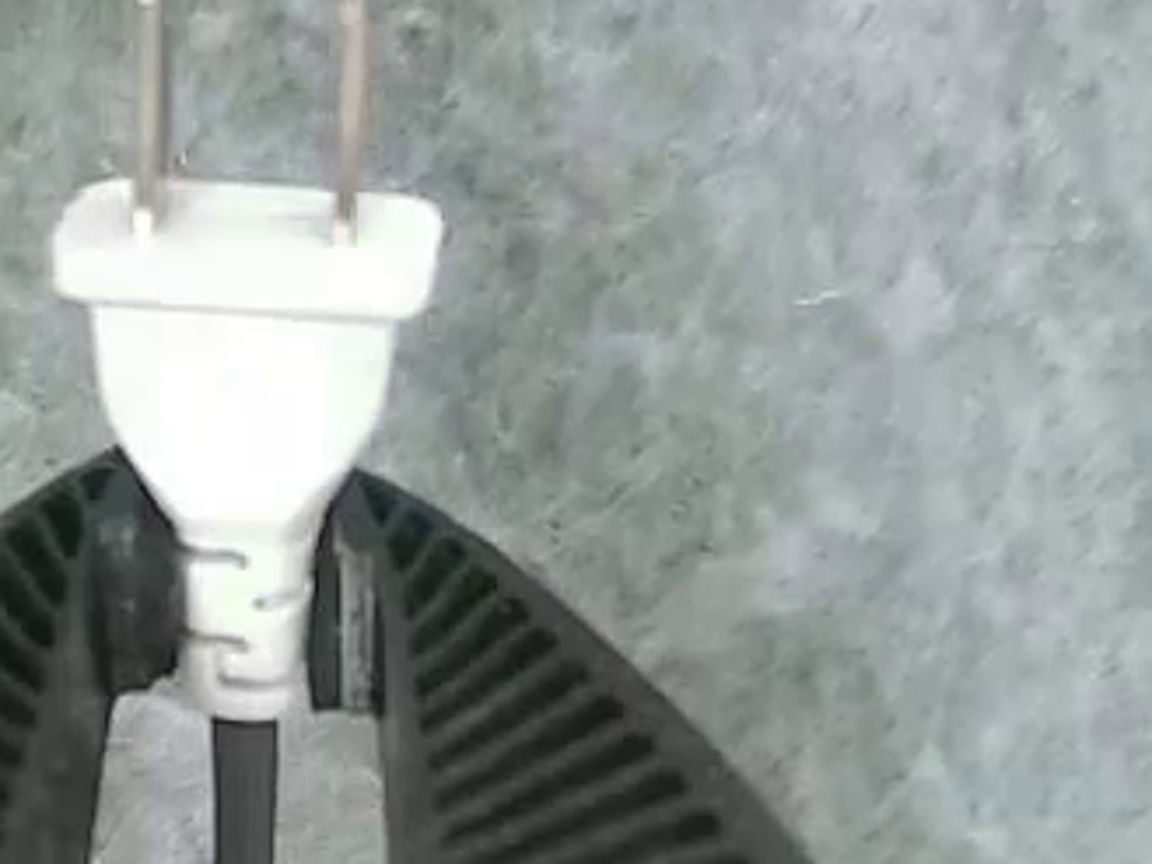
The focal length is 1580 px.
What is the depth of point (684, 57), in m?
0.221
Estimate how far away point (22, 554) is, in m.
0.111
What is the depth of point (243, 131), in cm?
20.3
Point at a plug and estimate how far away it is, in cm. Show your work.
Location: (250, 327)
Endpoints: (90, 319), (379, 416)
Span in the image = √((379 - 90)² + (416 - 319)²) = 305 px
Real span ≈ 2.2 cm
Depth = focal length × real span / span in the image = 1580 × 2.2 / 305 = 11.4 cm
